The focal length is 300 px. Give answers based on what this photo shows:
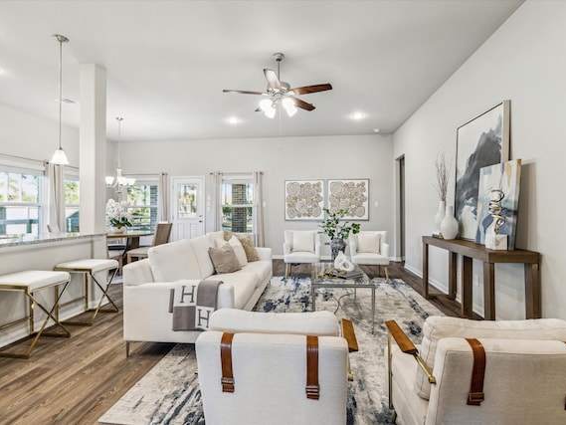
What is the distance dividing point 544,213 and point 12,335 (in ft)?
15.3

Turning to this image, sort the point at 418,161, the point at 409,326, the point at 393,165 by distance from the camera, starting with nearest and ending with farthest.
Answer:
the point at 409,326 < the point at 418,161 < the point at 393,165

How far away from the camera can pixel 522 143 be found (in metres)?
2.64

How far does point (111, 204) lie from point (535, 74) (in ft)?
20.2

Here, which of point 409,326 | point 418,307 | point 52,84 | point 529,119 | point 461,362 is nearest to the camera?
point 461,362

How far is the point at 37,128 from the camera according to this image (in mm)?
5813

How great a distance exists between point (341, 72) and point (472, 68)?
4.90ft

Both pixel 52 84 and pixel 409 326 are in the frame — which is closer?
pixel 409 326

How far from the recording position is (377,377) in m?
2.12

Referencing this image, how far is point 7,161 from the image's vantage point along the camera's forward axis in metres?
5.25

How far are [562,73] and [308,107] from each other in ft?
7.74

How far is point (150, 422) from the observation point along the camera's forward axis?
168cm

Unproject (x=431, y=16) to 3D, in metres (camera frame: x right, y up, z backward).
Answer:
(1.36, 1.80, -2.77)

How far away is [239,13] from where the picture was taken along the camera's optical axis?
9.04 ft

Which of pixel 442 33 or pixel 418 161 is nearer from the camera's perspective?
pixel 442 33

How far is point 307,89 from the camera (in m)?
3.33

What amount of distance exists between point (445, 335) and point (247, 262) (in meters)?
3.31

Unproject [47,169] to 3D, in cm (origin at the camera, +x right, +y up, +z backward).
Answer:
(-457, 83, -591)

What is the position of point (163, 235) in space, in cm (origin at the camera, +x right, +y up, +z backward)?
(-211, -41, -537)

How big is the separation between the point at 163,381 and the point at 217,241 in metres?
2.05

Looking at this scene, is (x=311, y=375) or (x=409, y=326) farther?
(x=409, y=326)

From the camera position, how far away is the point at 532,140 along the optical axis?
2514 mm

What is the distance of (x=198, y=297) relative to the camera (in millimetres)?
2361
